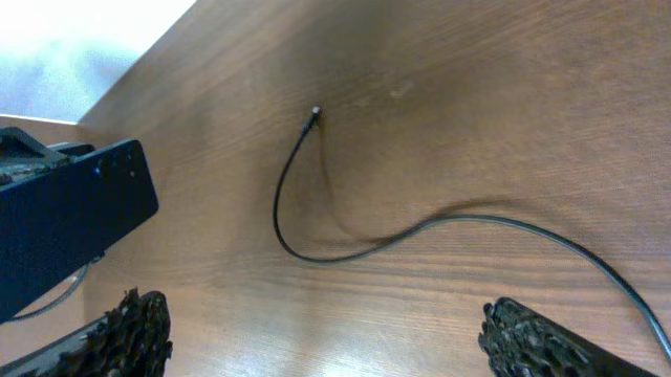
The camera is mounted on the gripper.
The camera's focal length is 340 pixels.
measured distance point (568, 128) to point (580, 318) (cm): 11.6
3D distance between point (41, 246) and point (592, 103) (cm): 36.8
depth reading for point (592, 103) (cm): 19.9
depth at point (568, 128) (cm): 20.7
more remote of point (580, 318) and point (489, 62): point (489, 62)
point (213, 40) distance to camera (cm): 48.1
